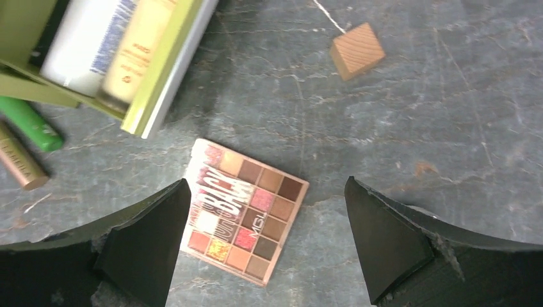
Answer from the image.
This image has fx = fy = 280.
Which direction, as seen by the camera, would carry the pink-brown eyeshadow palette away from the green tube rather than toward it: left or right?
right
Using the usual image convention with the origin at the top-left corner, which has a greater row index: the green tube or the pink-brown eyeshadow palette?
the pink-brown eyeshadow palette
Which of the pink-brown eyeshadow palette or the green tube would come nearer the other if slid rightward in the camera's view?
the green tube
